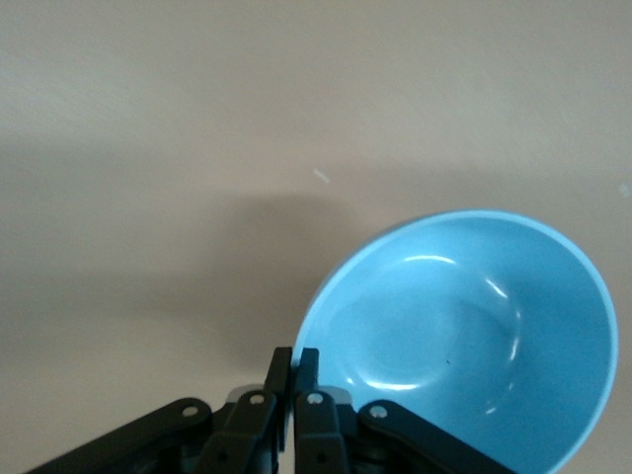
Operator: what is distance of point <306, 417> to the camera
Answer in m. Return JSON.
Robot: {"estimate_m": 0.11}
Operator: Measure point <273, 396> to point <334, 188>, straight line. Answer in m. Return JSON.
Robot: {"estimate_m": 0.17}
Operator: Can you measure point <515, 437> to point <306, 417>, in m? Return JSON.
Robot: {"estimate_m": 0.11}
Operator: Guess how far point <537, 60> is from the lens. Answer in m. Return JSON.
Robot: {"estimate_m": 0.26}
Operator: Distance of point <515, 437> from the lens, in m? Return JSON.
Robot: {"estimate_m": 0.17}
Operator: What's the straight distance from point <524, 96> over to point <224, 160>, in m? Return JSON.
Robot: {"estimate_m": 0.21}
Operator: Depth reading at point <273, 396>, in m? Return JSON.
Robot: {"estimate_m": 0.12}
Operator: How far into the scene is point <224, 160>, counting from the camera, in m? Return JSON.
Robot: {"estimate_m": 0.25}
